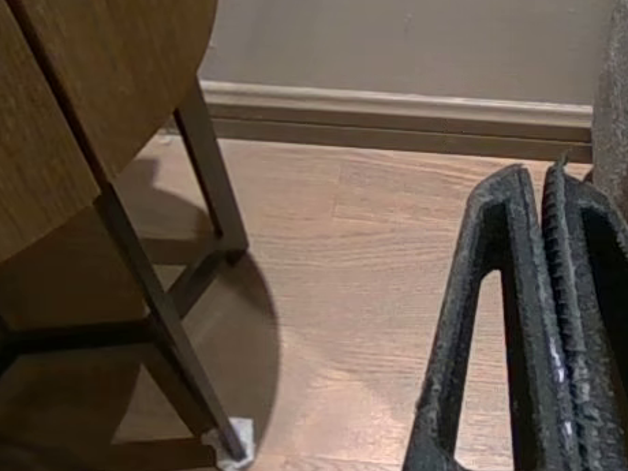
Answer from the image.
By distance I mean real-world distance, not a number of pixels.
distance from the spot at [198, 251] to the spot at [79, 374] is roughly 0.166 m
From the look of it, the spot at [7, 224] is 0.410 m from the camera.
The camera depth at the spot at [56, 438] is 0.837 m.
